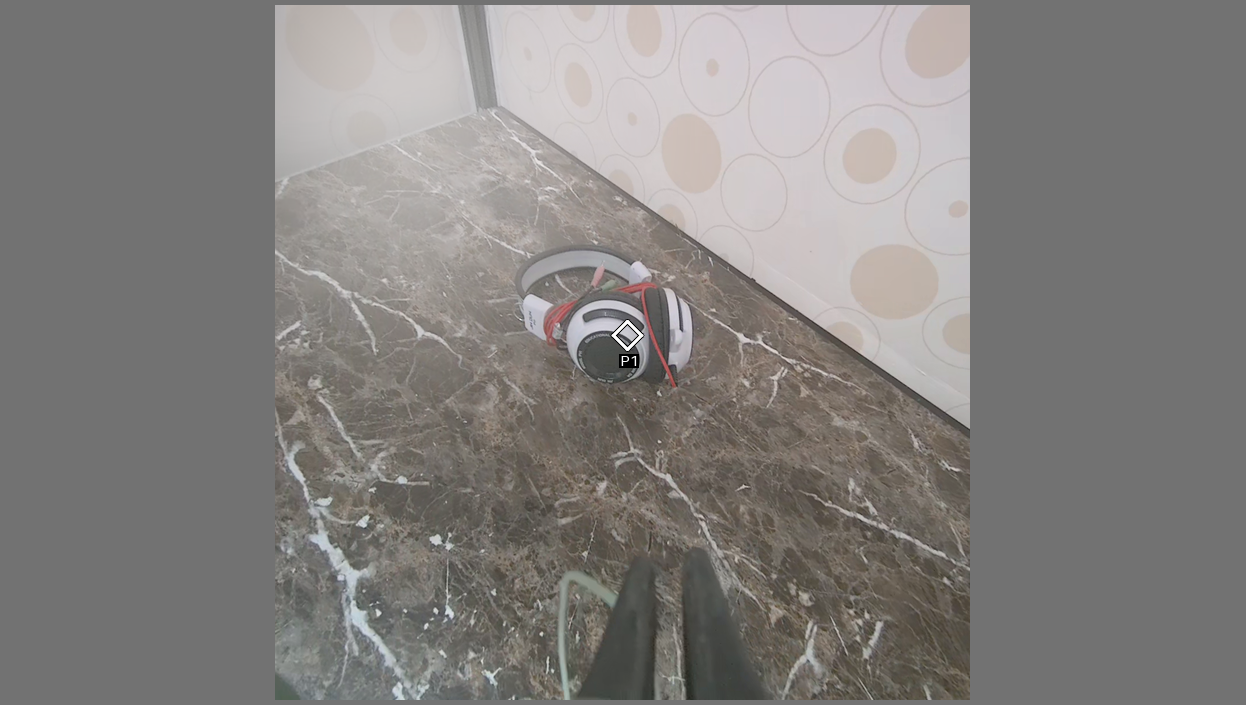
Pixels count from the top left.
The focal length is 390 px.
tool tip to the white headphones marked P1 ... 0.310 m
